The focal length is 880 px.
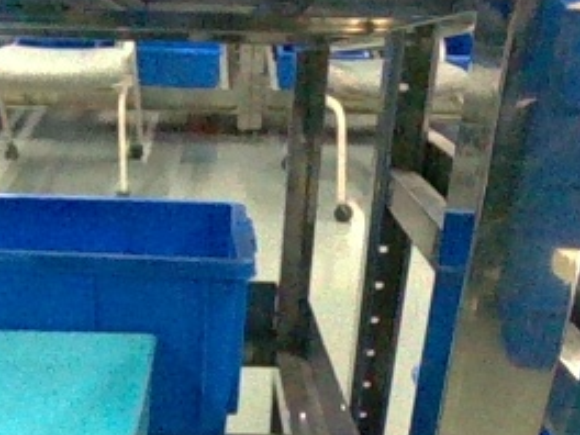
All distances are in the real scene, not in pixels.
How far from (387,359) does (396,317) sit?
0.174 feet

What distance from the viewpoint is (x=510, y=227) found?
0.281 meters

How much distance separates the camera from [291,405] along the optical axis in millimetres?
870

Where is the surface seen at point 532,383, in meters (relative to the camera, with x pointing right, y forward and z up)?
(0.083, 0.301, -0.057)

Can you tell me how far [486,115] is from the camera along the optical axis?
0.913 feet

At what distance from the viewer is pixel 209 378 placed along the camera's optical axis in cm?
81.7

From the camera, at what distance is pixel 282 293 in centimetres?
106.9

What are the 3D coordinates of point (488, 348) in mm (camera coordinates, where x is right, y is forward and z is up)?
(66, 296, -44)

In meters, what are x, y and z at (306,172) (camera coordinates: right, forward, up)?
(0.018, 0.943, 0.045)

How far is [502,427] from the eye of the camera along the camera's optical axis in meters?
0.307

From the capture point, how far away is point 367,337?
3.630ft

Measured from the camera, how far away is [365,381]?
1.120 metres

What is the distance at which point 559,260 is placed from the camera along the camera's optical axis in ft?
0.936

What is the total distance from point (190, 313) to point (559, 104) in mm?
561
